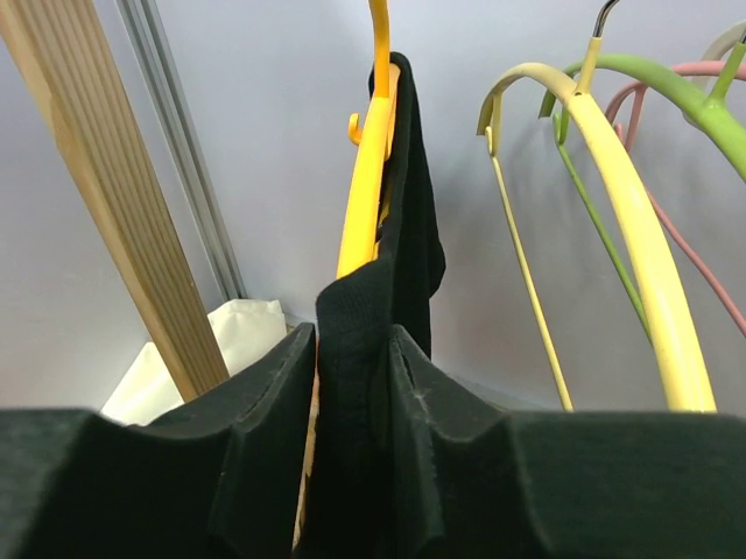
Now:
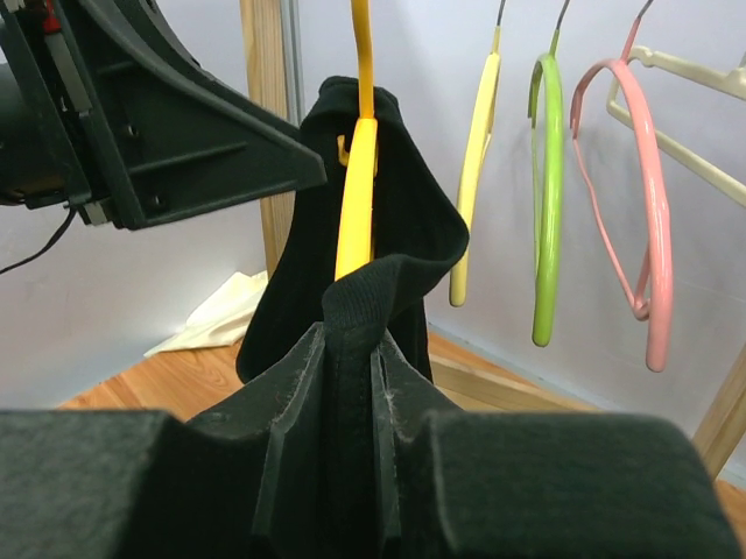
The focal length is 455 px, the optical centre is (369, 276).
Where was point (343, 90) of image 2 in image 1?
moved
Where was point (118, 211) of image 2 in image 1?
moved
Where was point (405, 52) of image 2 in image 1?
[328, 23]
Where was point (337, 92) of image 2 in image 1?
moved
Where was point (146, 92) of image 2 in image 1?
out of view
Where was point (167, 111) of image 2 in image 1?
out of view
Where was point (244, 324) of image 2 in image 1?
hidden
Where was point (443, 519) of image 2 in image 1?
on the gripper
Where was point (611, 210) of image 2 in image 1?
hidden
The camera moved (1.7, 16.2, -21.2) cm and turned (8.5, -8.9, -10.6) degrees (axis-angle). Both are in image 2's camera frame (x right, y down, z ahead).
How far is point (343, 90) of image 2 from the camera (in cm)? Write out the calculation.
In image 1: it moved, so can't triangulate
Estimated depth ≈ 21.6 cm
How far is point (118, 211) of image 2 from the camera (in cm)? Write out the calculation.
In image 1: it moved, so can't triangulate
Estimated depth ≈ 18.6 cm
